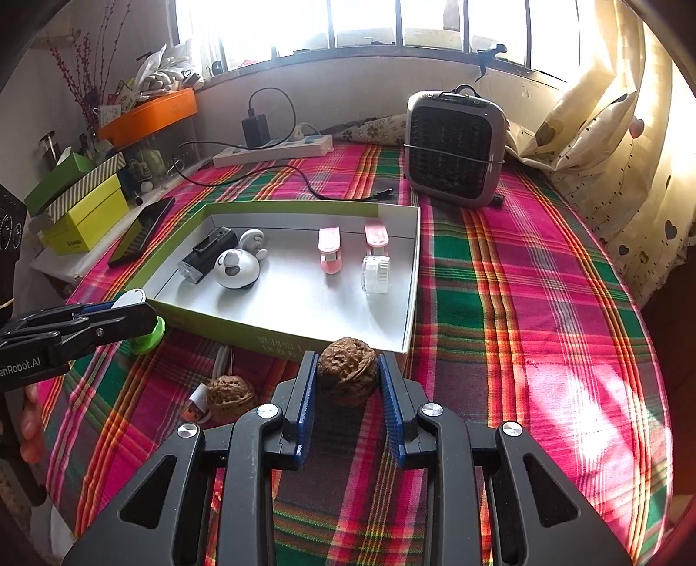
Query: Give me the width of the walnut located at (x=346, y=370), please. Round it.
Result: Around 1 inch.
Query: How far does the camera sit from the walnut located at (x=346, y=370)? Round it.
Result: Around 4 inches.
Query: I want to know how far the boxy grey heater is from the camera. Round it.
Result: Around 9 inches.
